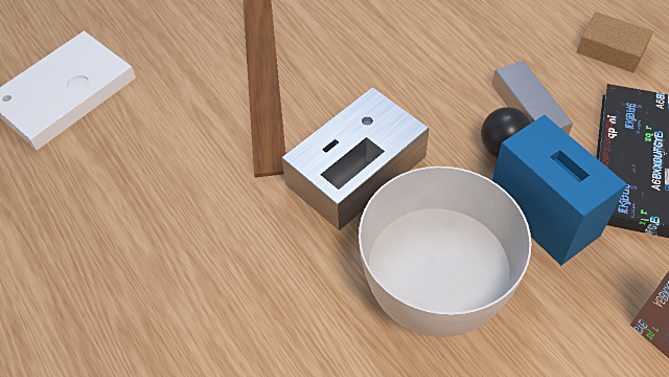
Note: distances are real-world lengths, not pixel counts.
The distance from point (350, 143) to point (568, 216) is 16.2 centimeters.
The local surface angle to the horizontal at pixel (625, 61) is 90°.
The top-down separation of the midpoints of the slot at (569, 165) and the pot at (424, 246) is 9.6 centimeters.
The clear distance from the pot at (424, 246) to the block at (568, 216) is 1.7 centimeters.
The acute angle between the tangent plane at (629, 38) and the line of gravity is 90°.
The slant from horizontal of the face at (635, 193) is 0°.
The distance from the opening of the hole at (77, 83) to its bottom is 0.3 centimeters.
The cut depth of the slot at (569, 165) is 1.0 centimeters.
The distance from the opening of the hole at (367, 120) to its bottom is 0.5 centimeters.
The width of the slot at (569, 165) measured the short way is 1.0 centimeters.
